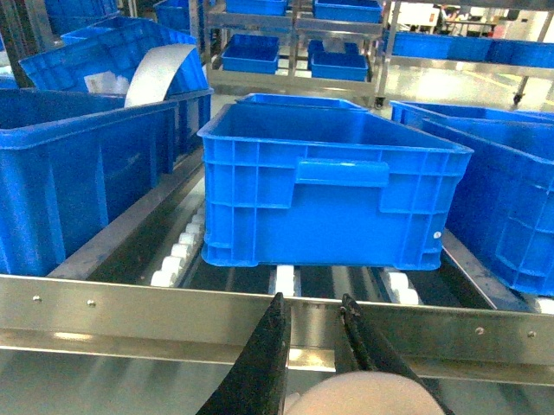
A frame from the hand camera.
What's the physical length of the handle at [314, 170]? No need to be exact.
Approx. 10 centimeters
1.6 centimeters of clearance, enough for the handle at [314, 170]? True or false?
False
